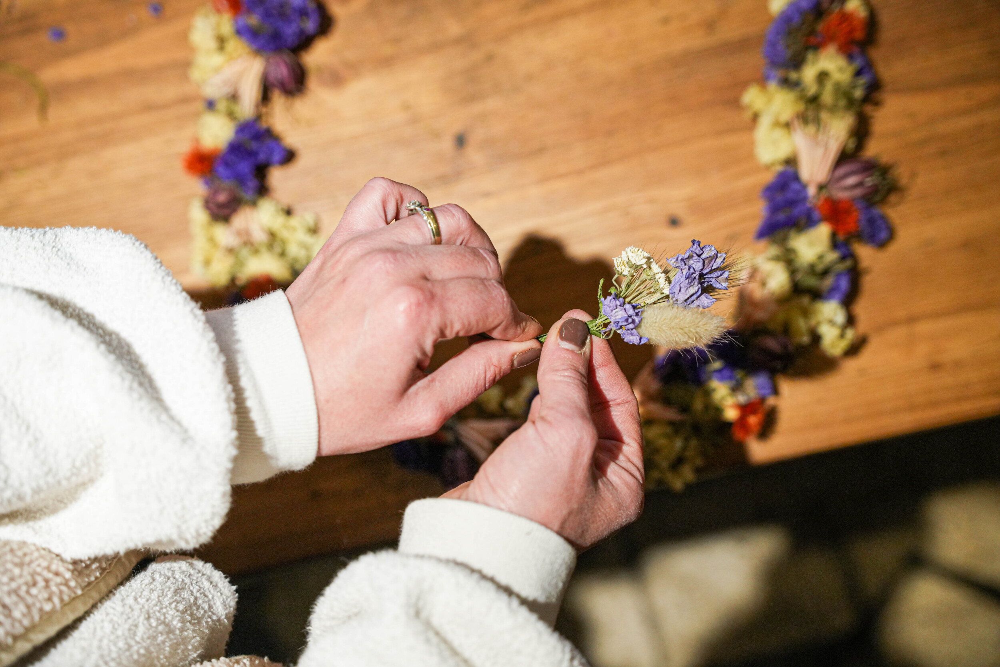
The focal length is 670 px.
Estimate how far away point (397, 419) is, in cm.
29.2
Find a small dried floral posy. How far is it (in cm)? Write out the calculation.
Location: (664, 298)
Edge pixels: (538, 338), (728, 282)
Size in pixels = sqrt((728 - 538)**2 + (338 - 282)**2) = 198 px
Physical size ~ 9.3 cm
Depth = focal length * physical size / size in pixels = 670 * 9.3 / 198 = 31.5 cm
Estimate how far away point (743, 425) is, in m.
0.435
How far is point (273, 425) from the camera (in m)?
0.277
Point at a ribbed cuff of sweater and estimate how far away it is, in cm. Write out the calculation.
Location: (267, 386)
Edge pixels: (255, 300), (279, 470)
Size in pixels = sqrt((279 - 255)**2 + (470 - 300)**2) = 172 px
Physical size ~ 7.2 cm
Depth = focal length * physical size / size in pixels = 670 * 7.2 / 172 = 28.0 cm
